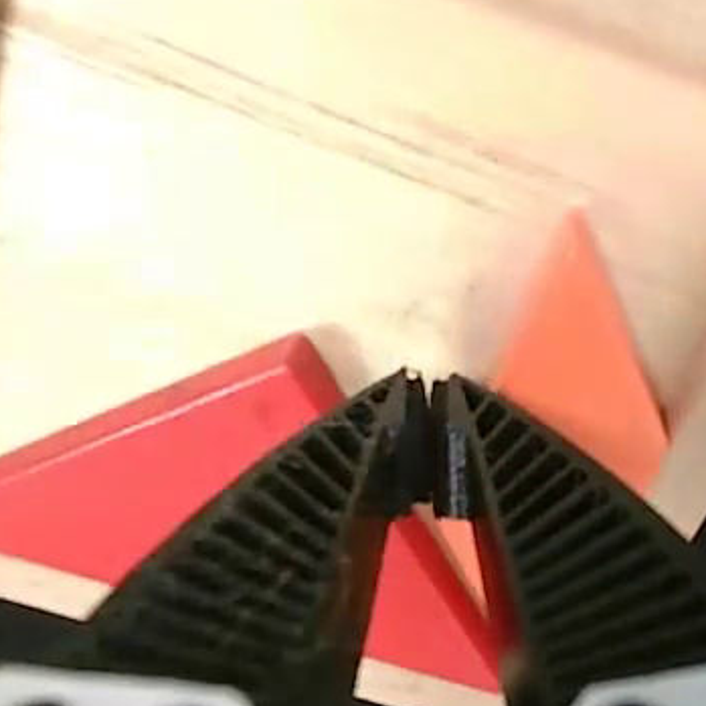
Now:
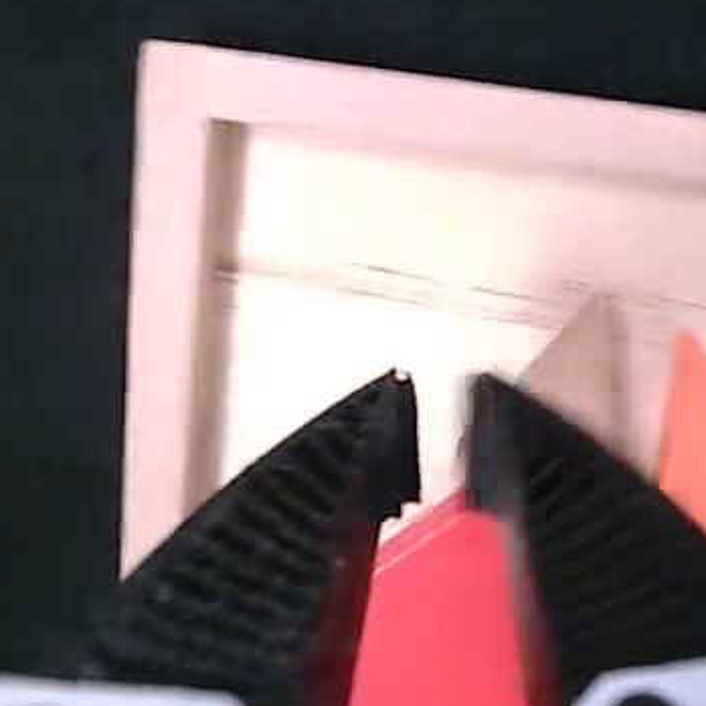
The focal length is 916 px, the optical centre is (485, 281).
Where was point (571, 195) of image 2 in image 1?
[462, 13]
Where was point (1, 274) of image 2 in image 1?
out of view
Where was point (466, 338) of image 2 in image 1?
[299, 168]
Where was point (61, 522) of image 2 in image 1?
out of view
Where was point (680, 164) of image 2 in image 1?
[607, 4]
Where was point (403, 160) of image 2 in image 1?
out of view
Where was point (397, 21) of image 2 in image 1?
out of view
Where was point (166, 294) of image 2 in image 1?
out of view
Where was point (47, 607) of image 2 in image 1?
out of view
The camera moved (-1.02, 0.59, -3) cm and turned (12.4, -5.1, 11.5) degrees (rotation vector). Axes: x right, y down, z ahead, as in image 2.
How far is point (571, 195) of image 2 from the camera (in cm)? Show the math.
In image 1: (462, 13)
Lens distortion: small
Corrected for the turn = (462, 13) rotated by (-12.4, 5.1, -11.5) degrees = (511, 219)
Disparity in x = 511 - 571 = -60 px
Pixels from centre = 511 - 485 = 26 px
Depth = (focal length · move right - pixels from centre · move ahead) / disparity = (916 · (-1.02) - 26 · (-3)) / (-60) = (-934.32 - (-78)) / (-60) = -856.32 / (-60) = 14.3 cm
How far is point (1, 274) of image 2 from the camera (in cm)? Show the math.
In image 1: out of view, so can't triangulate
Depth by eye ≈ 15.8 cm
